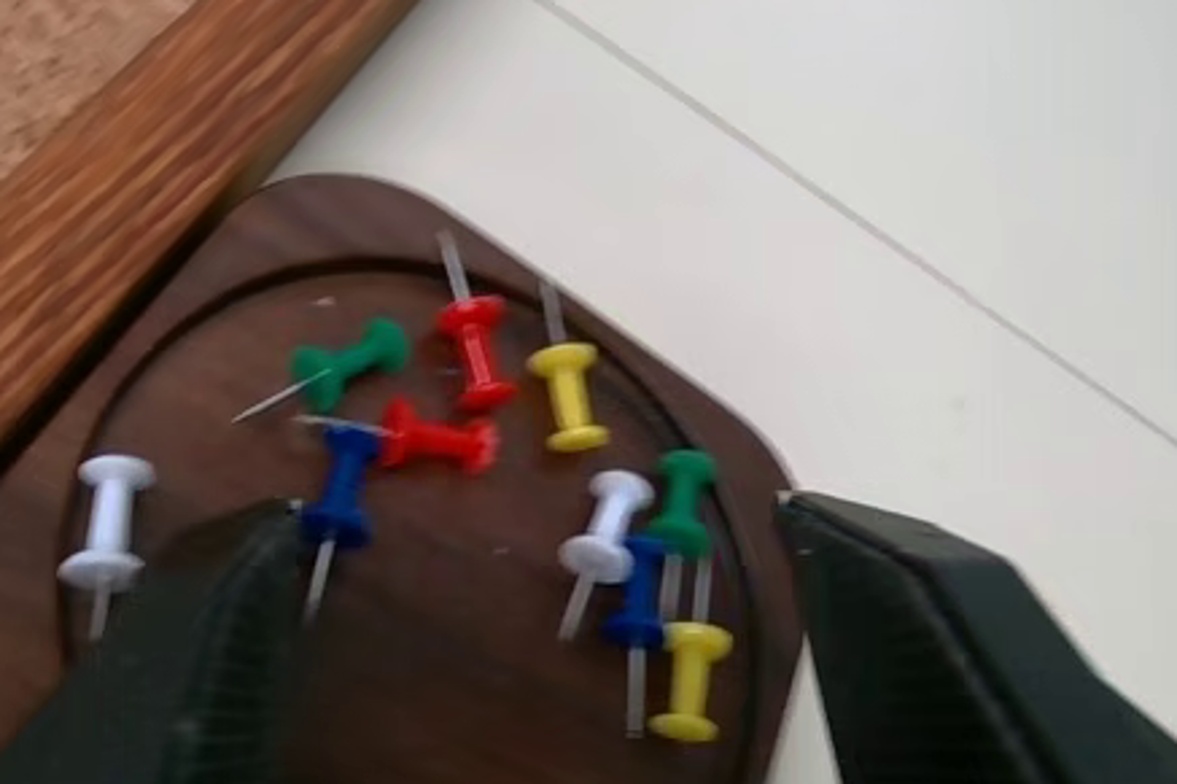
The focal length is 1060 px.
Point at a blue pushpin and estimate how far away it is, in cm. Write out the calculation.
Position in the image: (636, 626)
Edge pixels: (626, 731), (638, 537)
Apparent span = √((638 - 626)² + (731 - 537)²) = 194 px
True span ≈ 2.5 cm
Distance = focal length · true span / apparent span = 1060 · 2.5 / 194 = 13.7 cm
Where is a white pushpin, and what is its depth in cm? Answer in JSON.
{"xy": [593, 556], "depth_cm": 13.3}
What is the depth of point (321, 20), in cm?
14.6
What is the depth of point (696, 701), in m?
0.13
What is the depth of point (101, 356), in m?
0.12
